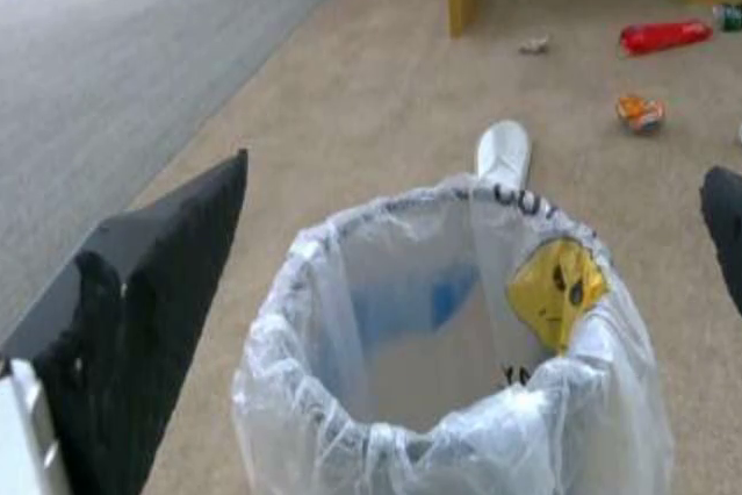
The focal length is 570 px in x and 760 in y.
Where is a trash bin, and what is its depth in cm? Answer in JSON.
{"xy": [447, 377], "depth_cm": 54.3}
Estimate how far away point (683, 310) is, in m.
0.738
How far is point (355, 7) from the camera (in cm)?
194.5
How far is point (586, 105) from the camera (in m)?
1.199
